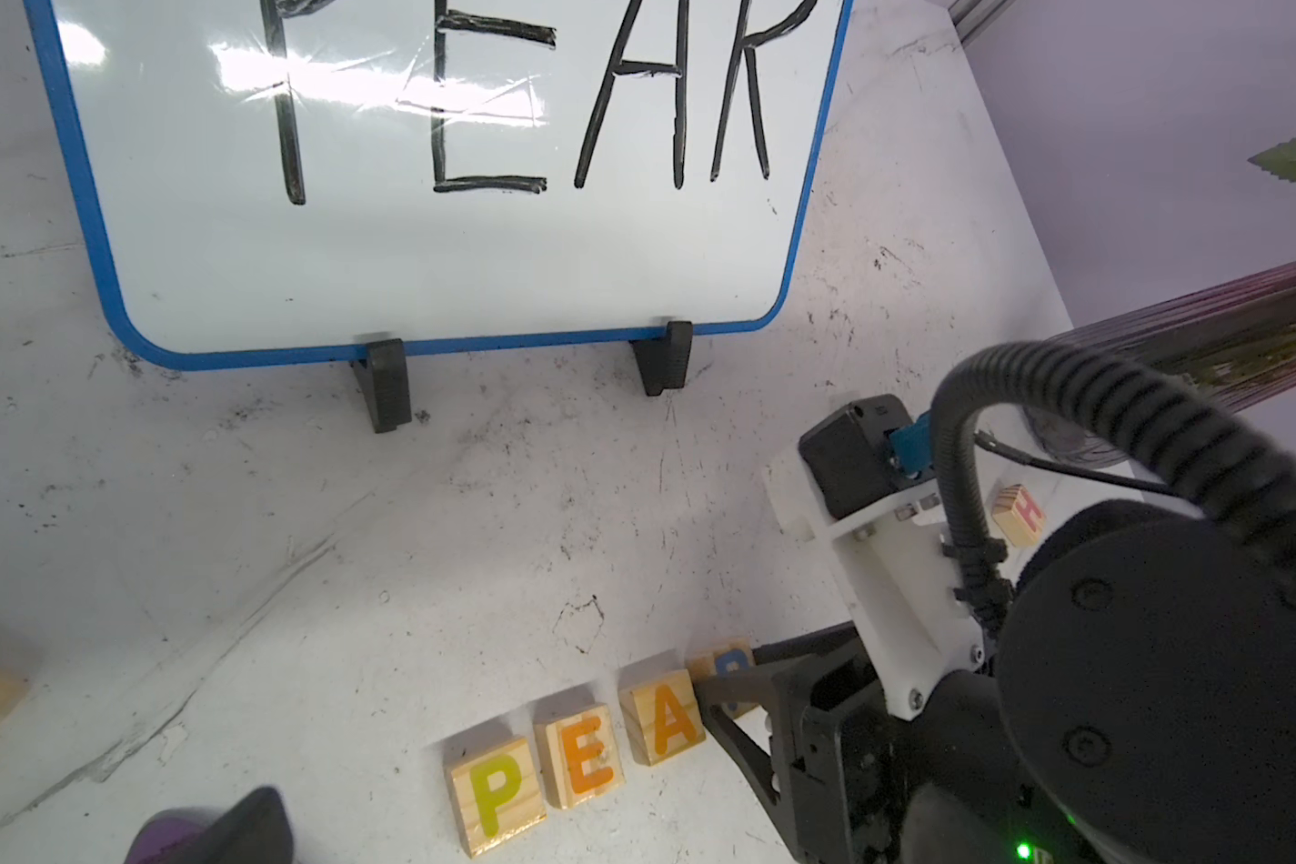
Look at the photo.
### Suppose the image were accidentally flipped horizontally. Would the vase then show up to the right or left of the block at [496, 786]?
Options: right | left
left

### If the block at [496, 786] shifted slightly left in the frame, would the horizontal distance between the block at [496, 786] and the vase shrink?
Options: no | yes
no

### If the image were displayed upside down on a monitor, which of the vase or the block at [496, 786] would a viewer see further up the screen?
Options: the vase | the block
the block

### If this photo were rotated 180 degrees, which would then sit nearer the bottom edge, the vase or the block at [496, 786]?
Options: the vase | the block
the vase

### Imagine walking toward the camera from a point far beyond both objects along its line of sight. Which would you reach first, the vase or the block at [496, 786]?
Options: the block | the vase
the vase

